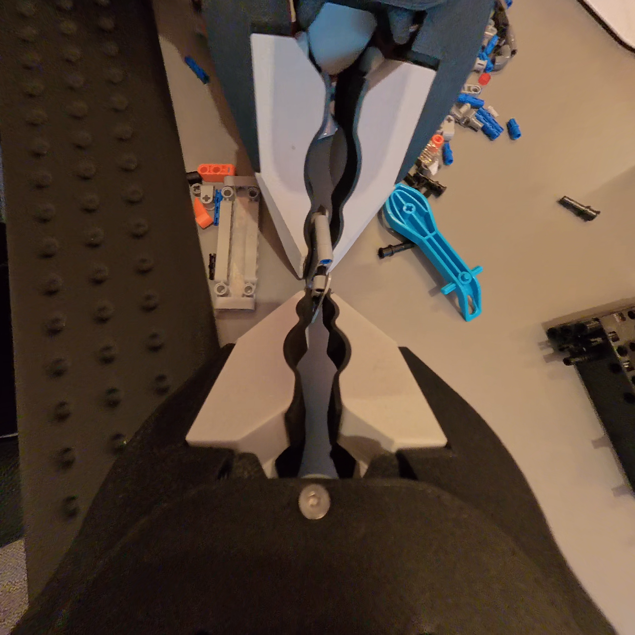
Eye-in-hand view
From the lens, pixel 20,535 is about 211 mm away.
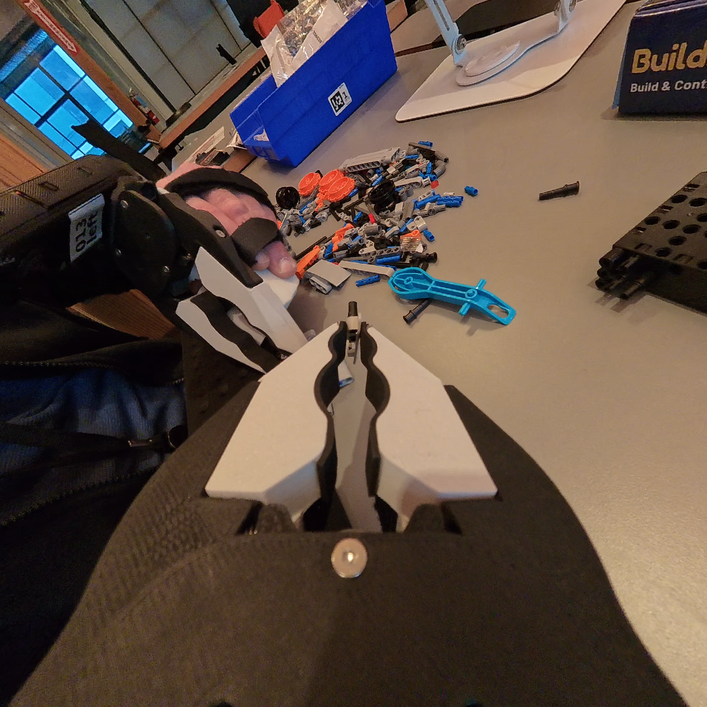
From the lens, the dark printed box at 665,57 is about 185 mm away.
